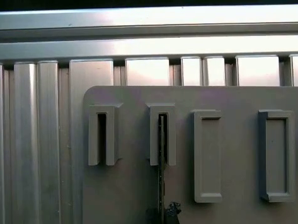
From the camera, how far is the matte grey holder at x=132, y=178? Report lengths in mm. 169 millimetres
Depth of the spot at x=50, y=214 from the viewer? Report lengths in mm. 172 millimetres
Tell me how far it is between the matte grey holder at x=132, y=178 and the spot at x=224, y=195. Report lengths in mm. 63 millimetres
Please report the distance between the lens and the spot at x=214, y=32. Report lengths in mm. 181 millimetres
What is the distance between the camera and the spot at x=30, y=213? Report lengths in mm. 172 millimetres
